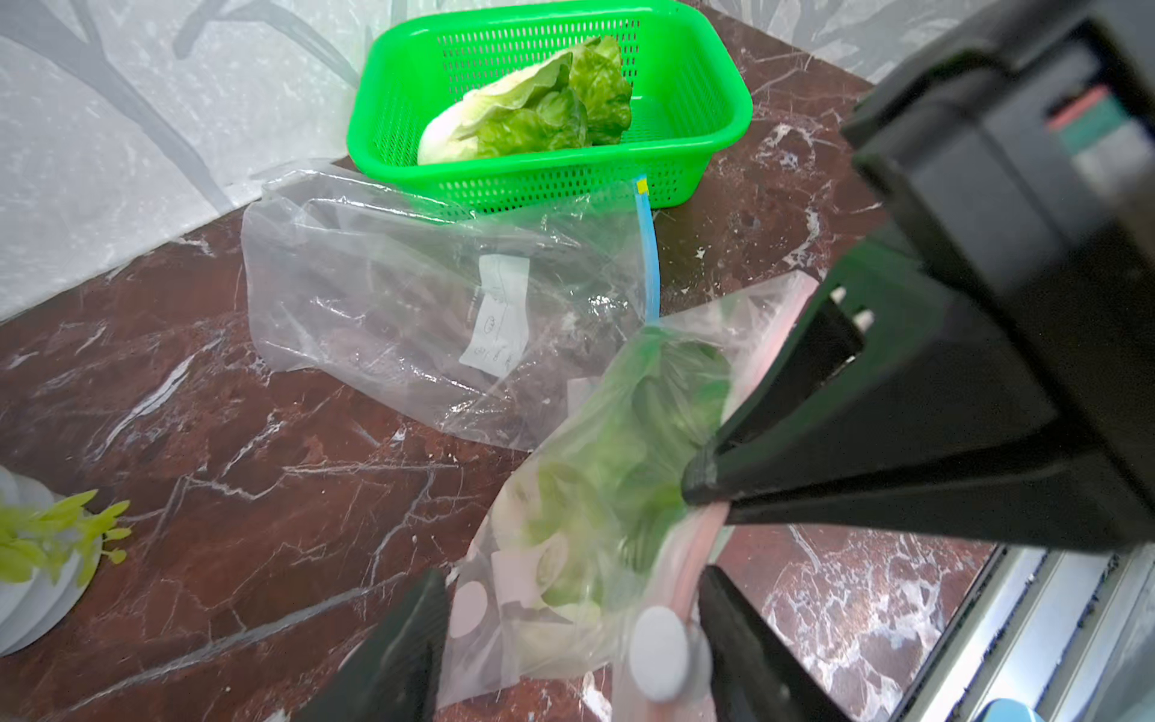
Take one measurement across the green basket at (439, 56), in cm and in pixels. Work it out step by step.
True size ≈ 37.6 cm
Edges: (353, 111), (751, 100)
Apparent size = √((751 − 353)² + (111 − 100)²) = 398 px
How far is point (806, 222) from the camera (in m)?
0.437
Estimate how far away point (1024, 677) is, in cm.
24.9
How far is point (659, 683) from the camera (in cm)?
8.0
